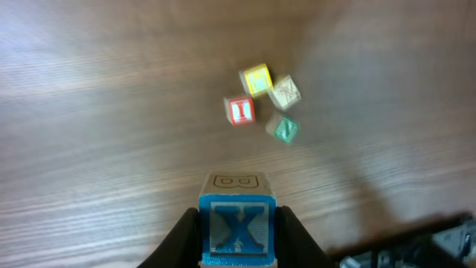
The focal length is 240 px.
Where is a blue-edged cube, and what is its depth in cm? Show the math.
Position in the image: (236, 201)
Opposite edges: (201, 218), (273, 218)
Apparent size = 273 - 201 = 72 px
True size ~ 2.5 cm
Depth = focal length * true size / apparent size = 240 * 2.5 / 72 = 8.3 cm
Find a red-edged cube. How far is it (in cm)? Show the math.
Position in the image: (239, 105)
Opposite edges: (237, 97), (241, 124)
Apparent size = sqrt((241 - 237)**2 + (124 - 97)**2) = 27 px
True size ~ 3.3 cm
Depth = focal length * true size / apparent size = 240 * 3.3 / 27 = 29.3 cm
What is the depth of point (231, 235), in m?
0.086
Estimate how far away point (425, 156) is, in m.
0.424
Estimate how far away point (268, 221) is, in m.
0.086
